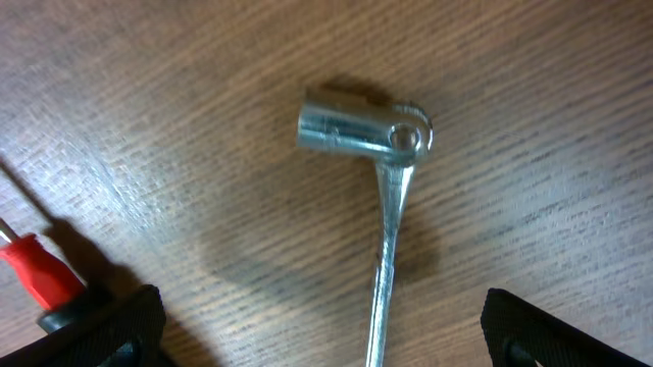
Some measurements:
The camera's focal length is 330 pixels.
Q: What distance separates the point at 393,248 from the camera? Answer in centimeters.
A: about 10.7 centimeters
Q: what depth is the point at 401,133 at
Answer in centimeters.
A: about 8.4 centimeters
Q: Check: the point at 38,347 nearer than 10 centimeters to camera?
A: yes
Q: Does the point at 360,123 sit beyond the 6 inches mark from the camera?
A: no
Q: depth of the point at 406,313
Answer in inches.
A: about 4.7 inches
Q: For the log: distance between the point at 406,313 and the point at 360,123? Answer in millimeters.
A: about 74 millimeters
